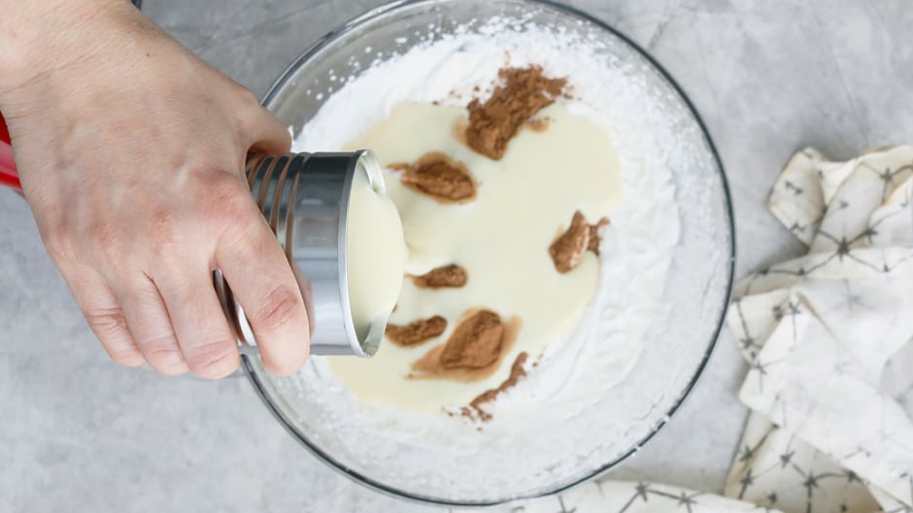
Operator: Please tell me the depth of the opened metal can near [312, 243] as seen from the camera.
a. 43.9 centimeters
b. 24.8 centimeters
Robot: a.
Operator: Need depth of pixel [601, 229] from the camera.
a. 118.9 centimeters
b. 58.1 centimeters
c. 243.5 centimeters
d. 28.4 centimeters
Robot: b.
Operator: Camera distance of pixel [555, 39]?
a. 29.2 centimeters
b. 14.7 centimeters
c. 57.7 centimeters
d. 7.5 centimeters
Robot: c.
Operator: need distance pixel [501, 382] to the opened metal can near [312, 243]
a. 9.0 centimeters
b. 56.2 centimeters
c. 30.5 centimeters
d. 16.6 centimeters
Robot: d.
Operator: Find the distance between pixel [601, 229] and pixel [750, 301].
a. 3.9 centimeters
b. 8.4 centimeters
Robot: b.
Operator: depth from camera for pixel [750, 301]
a. 109.9 centimeters
b. 204.6 centimeters
c. 59.1 centimeters
d. 31.7 centimeters
Robot: c.
Operator: How far back from the lens is pixel [501, 382]?
a. 57.2 centimeters
b. 26.1 centimeters
Robot: a.
